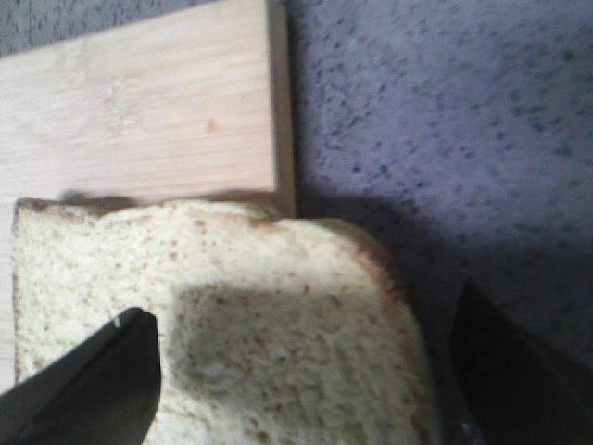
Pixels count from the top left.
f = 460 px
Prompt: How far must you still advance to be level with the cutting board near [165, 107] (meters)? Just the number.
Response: 0.071

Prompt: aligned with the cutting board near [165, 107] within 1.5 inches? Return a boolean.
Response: false

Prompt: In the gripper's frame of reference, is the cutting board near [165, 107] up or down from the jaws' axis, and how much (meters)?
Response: up by 0.048

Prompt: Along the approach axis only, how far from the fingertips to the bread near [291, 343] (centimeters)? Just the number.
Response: 0.8

